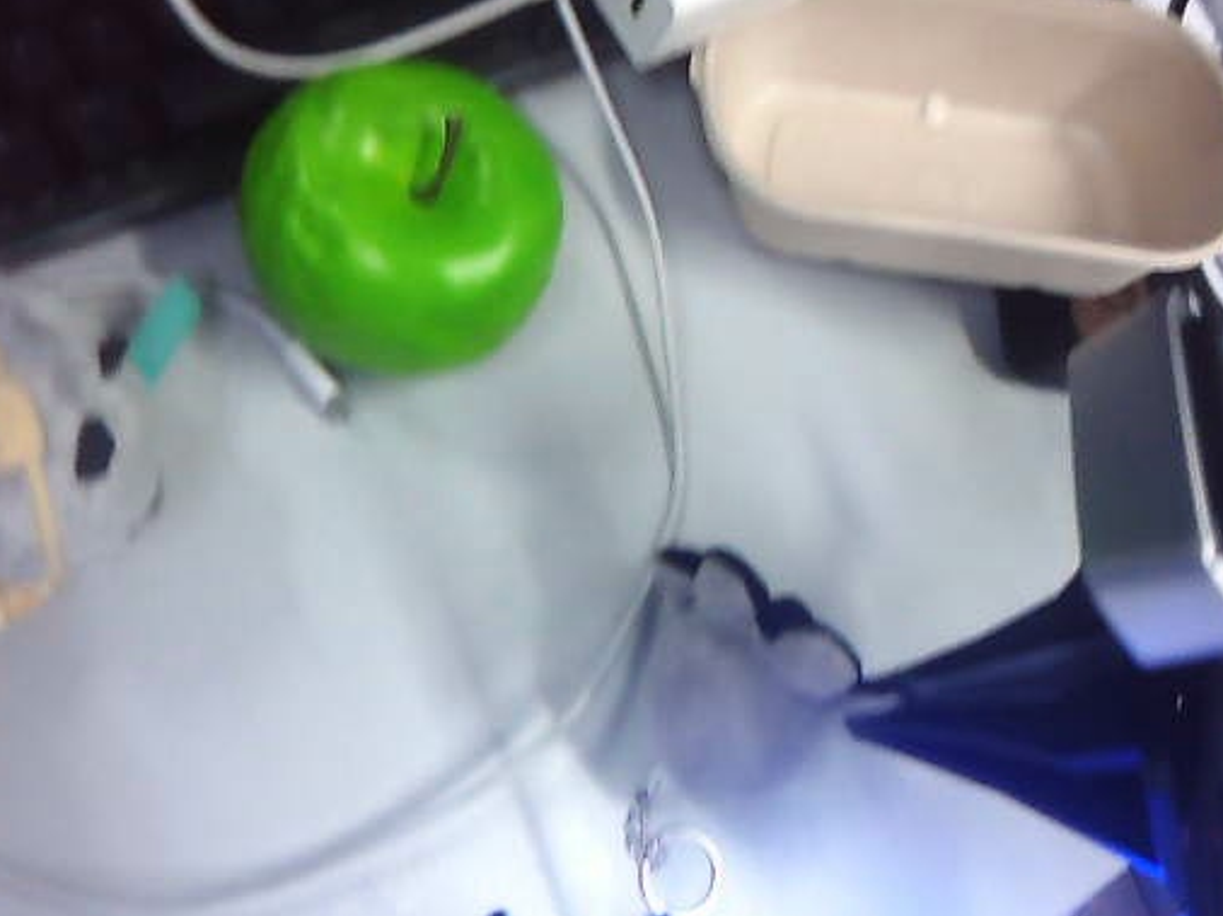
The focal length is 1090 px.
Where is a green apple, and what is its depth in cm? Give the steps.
Pixel: (402, 189)
Edges: (244, 241), (562, 192)
Apparent size = √((562 - 244)² + (241 - 192)²) = 322 px
Physical size ≈ 8.0 cm
Distance = focal length · physical size / apparent size = 1090 · 8.0 / 322 = 27.1 cm
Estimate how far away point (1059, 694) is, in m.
0.265
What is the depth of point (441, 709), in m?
0.304
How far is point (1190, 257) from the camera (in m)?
0.359
